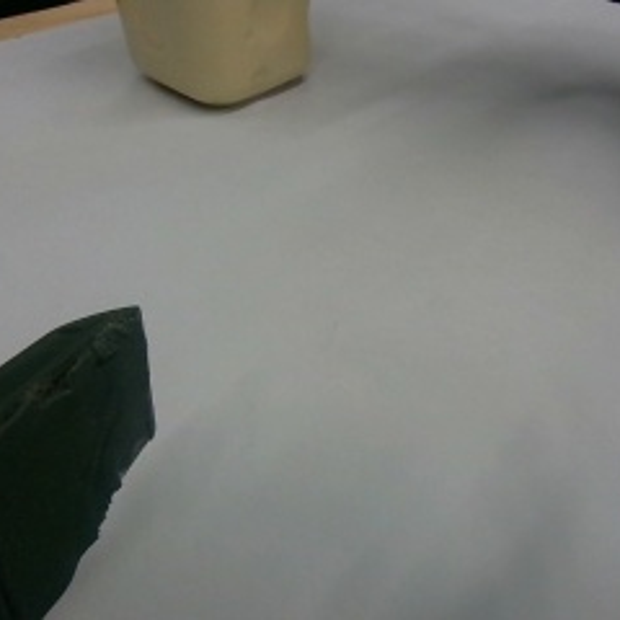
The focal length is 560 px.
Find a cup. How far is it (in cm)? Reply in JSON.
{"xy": [213, 52], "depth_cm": 27.9}
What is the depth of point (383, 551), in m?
0.145
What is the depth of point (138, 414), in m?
0.083
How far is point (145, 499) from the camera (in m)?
0.151
